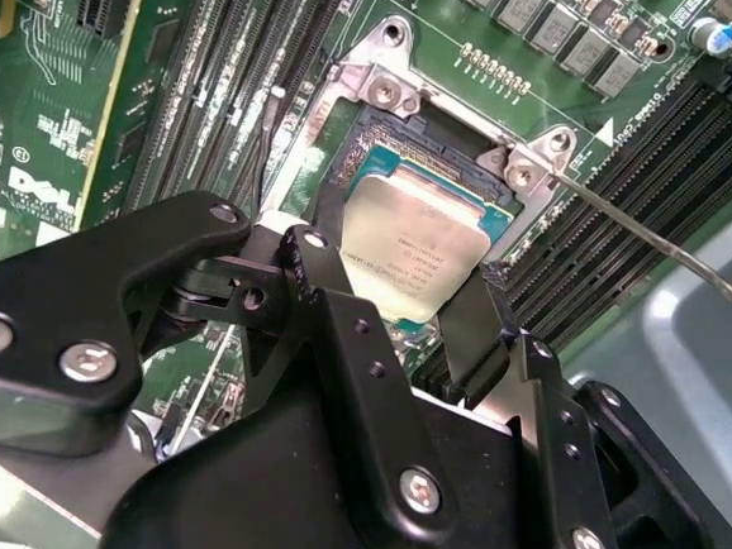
Estimate how far from the lens the cpu located at (410, 246) is. Use millimetres. Roughly is fine.
approximately 144 millimeters
Tell me the distance between the camera and the thin locking lever located at (649, 234). Use millimetres. Roughly is fine.
approximately 105 millimeters
What's nearer the camera in this picture, the spot at (217, 456) or the spot at (153, 91)?
the spot at (217, 456)
Compare the spot at (343, 70) with the spot at (6, 310): which one is closer to the camera?
the spot at (6, 310)
For my depth test, please say which of the spot at (323, 308) and the spot at (17, 138) is the farther object.
the spot at (17, 138)
what is distance of the spot at (531, 259) to the camera
Use millimetres. Roughly is fine.
approximately 163 millimeters
What's the straight distance from the cpu located at (410, 246) over to the spot at (17, 138) in millimetres? Roughly is fine.
approximately 125 millimeters
Estimate the real-world distance between the spot at (343, 70) and the thin locking lever located at (649, 234). Use millimetres. Roughly is fine.
approximately 86 millimeters
